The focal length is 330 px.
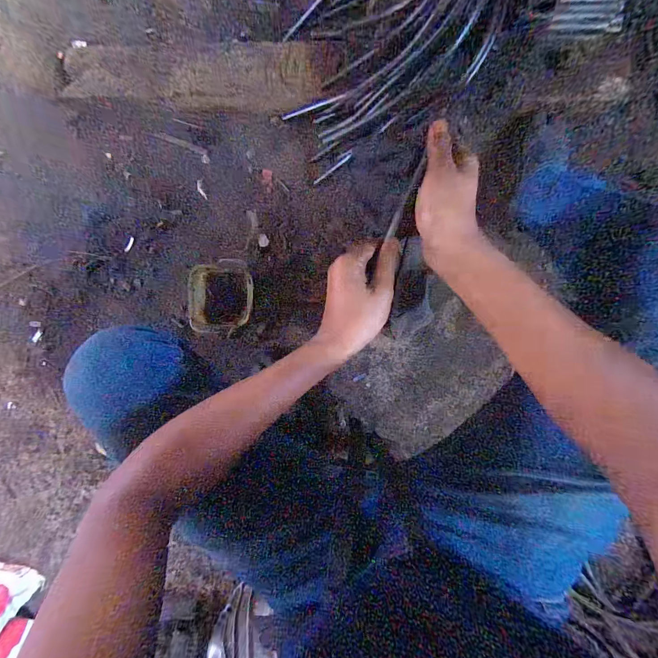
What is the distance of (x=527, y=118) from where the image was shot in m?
0.709

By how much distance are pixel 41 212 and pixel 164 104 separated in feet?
1.590

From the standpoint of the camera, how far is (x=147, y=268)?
80.9 cm

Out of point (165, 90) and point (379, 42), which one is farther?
point (165, 90)

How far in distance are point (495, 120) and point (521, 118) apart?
7.4cm

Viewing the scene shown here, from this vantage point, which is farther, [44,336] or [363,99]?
[44,336]

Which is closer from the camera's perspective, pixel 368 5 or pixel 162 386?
pixel 368 5

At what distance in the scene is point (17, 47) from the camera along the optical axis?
2.858 ft

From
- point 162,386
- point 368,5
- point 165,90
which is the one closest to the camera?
point 368,5

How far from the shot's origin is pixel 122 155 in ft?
2.633

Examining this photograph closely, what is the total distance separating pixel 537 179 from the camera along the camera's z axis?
0.625 meters

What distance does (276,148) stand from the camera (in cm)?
78.3

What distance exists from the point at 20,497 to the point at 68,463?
144mm

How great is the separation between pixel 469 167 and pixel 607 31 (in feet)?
2.377

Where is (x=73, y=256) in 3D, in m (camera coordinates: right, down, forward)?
(-0.648, -0.182, 0.820)

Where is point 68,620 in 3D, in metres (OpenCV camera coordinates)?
(-0.168, 0.188, 0.199)

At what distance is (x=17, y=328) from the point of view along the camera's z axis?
81.9cm

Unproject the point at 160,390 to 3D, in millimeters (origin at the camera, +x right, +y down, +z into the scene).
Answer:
(-509, 186, 972)

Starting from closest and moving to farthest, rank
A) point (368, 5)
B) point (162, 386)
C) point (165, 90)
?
point (368, 5) < point (165, 90) < point (162, 386)

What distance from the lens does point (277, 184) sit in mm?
779

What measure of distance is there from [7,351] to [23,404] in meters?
0.145

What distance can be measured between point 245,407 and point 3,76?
1.215 m

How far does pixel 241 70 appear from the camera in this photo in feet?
2.448
